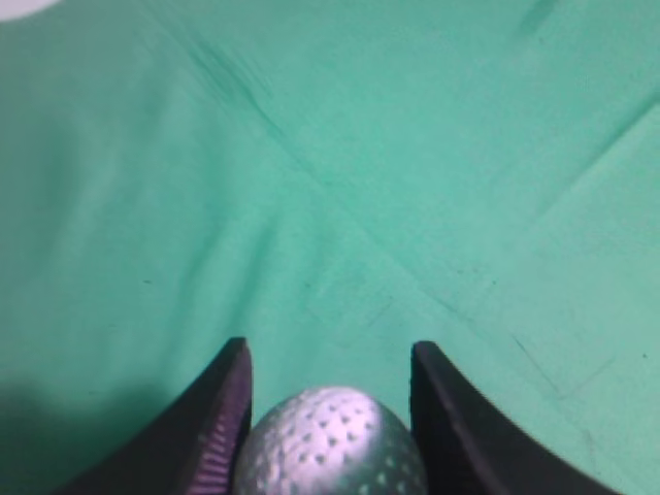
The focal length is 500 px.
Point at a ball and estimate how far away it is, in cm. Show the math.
Location: (330, 444)
Endpoints: (246, 440), (413, 440)
Size in the image = 413 - 246 = 167 px
Physical size ≈ 3.2 cm
Depth = focal length · physical size / size in the image = 500 · 3.2 / 167 = 9.6 cm
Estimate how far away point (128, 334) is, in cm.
23.4
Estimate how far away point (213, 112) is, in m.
0.298
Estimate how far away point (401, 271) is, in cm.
25.4
